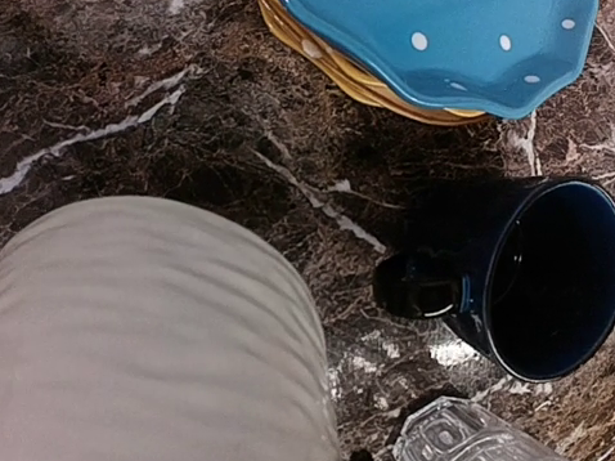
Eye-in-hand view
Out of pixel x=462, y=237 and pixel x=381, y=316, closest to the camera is pixel x=462, y=237.
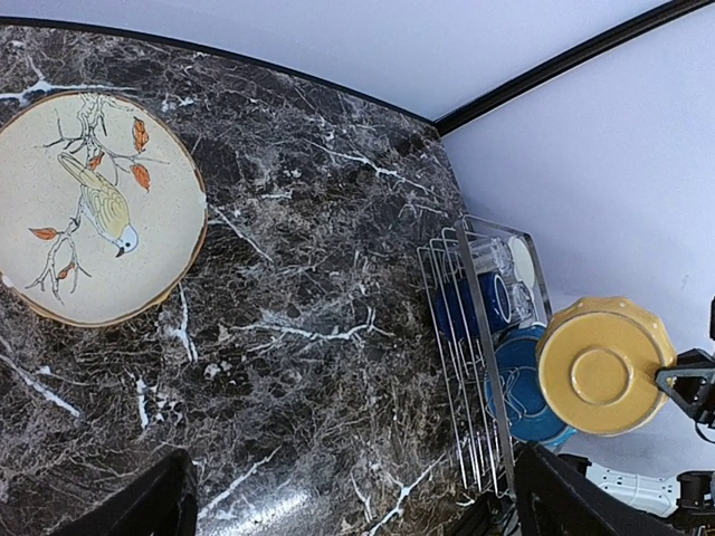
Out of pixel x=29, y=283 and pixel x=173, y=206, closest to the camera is pixel x=29, y=283.
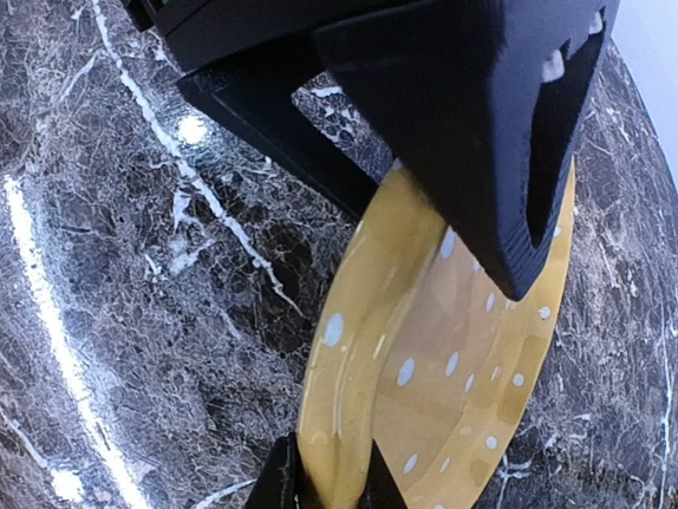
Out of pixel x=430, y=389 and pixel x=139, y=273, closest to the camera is pixel x=430, y=389.
